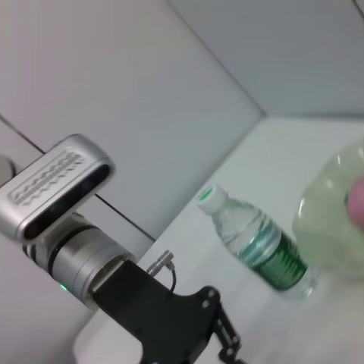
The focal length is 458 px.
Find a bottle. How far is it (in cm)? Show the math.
Location: (255, 249)
Edges: (240, 261), (274, 221)
Size in the image = √((274 - 240)² + (261 - 221)²) = 52 px
True size ≈ 5.8 cm
Distance = focal length · true size / size in the image = 458 · 5.8 / 52 = 51.1 cm
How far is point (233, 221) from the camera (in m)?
0.49
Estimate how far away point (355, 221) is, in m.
0.52
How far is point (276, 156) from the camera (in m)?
0.82
